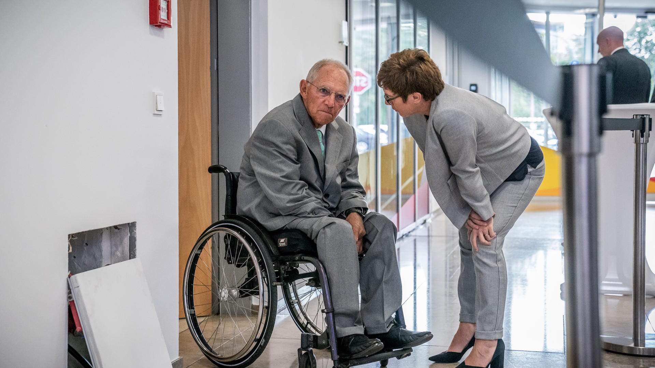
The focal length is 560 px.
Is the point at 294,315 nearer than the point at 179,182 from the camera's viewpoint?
Yes

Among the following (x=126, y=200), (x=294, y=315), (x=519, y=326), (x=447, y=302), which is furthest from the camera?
(x=447, y=302)

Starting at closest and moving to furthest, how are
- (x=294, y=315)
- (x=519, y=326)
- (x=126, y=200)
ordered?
(x=126, y=200) < (x=294, y=315) < (x=519, y=326)

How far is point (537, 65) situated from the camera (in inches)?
15.1

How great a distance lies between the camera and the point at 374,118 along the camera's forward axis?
5355 mm

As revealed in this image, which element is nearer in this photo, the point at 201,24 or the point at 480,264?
the point at 480,264

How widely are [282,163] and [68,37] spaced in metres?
0.78

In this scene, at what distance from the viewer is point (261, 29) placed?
2893 mm

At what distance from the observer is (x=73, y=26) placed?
1586mm

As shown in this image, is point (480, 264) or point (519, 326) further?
point (519, 326)

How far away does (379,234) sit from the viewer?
6.68 ft

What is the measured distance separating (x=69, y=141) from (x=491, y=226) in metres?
1.37

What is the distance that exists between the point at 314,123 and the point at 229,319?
1225 mm

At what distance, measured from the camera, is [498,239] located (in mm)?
1978

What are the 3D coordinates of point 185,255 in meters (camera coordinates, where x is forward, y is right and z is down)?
(2.82, -0.71, 0.36)

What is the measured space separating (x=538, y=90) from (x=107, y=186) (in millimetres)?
1585

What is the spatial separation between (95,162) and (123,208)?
0.67ft

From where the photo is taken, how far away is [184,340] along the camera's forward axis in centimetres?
254

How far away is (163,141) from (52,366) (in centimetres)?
82

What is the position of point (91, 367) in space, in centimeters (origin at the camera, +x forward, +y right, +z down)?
(169, -71, 55)

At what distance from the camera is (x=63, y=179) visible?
1.57 m

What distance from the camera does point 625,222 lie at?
3.11 metres

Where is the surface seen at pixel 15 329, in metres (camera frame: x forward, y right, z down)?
(1.44, -0.79, 0.37)
